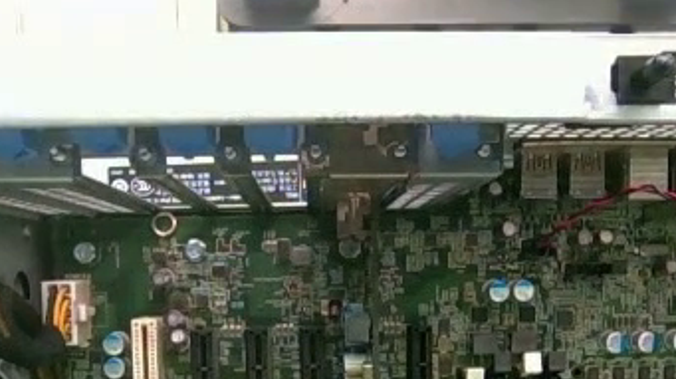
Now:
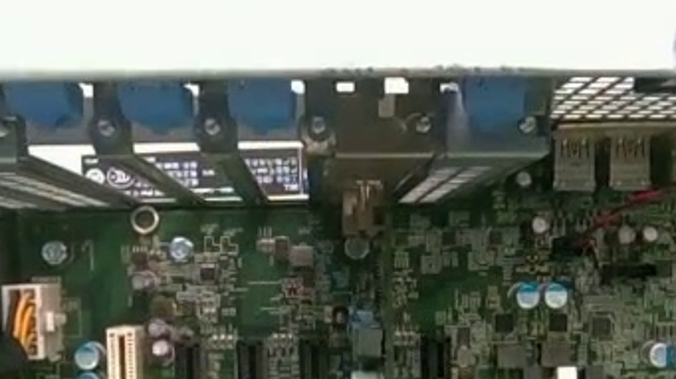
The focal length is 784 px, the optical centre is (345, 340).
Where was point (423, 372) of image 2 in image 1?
[408, 357]
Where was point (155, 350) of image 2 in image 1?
[173, 338]
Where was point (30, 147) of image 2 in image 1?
[82, 168]
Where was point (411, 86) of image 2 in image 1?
[390, 120]
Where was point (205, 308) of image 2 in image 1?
[216, 301]
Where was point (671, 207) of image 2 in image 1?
[625, 212]
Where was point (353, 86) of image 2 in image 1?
[343, 125]
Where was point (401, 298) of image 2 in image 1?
[388, 293]
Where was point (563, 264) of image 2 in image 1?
[531, 263]
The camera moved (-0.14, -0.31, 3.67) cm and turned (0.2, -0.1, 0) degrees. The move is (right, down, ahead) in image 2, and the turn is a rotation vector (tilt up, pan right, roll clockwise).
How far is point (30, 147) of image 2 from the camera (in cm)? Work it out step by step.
Match in image 1: (82, 168)
Lens distortion: small
Without the rotation = (82, 168) rotated by (-0.2, 0.1, 0) degrees = (84, 171)
Disparity in x = 84 - 30 = 54 px
Pixels from centre = 84 - 345 = -261 px
Depth = (focal length × move right - pixels from centre × move ahead) / disparity = (784 × (-0.14) - (-261) × 3.67) / 54 = (-109.76 - (-957.87)) / 54 = 848.11 / 54 = 15.7 cm
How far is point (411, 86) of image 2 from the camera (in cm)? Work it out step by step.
Match in image 1: (390, 120)
Lens distortion: small
Without the rotation = (390, 120) rotated by (-0.2, 0.1, 0) degrees = (391, 123)
Disparity in y = 123 - 86 = 37 px
Pixels from centre = 123 - 340 = -217 px
Depth = (focal length × move down - pixels from centre × move ahead) / disparity = (784 × (-0.31) - (-217) × 3.67) / 37 = (-243.04 - (-796.39)) / 37 = 553.35 / 37 = 15.0 cm
